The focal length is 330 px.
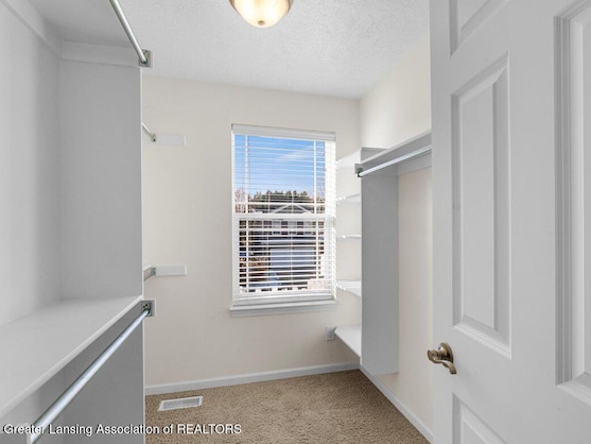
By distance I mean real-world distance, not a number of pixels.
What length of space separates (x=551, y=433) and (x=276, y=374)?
2.50m

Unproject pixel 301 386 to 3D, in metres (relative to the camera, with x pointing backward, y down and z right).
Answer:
(-2.71, 1.33, 0.06)

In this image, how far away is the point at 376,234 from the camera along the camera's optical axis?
2256 mm

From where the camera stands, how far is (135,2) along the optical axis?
5.85ft

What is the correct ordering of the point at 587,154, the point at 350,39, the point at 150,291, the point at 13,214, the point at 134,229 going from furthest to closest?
the point at 150,291, the point at 350,39, the point at 134,229, the point at 13,214, the point at 587,154

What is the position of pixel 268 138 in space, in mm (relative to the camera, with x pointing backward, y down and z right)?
(-2921, -728, -228)

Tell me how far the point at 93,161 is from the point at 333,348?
95.3 inches

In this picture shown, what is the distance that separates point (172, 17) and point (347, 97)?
5.14 ft

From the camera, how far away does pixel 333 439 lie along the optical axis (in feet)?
6.61

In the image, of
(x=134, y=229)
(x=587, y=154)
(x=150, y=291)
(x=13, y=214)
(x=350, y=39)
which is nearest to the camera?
(x=587, y=154)

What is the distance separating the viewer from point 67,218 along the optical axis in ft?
4.23

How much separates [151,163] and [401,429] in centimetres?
260

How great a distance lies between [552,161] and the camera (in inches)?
23.6

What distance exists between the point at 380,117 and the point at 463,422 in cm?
225

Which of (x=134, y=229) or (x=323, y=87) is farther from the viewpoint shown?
(x=323, y=87)

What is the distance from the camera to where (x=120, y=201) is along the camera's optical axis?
1336 millimetres

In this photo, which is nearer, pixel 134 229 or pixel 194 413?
pixel 134 229

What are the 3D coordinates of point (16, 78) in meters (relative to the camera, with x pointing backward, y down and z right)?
(-1.03, -0.43, -0.83)

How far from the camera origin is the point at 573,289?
0.58 meters

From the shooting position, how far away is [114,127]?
1322mm

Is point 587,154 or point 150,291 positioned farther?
point 150,291

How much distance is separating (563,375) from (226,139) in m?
2.62

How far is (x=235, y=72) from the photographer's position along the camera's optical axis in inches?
101
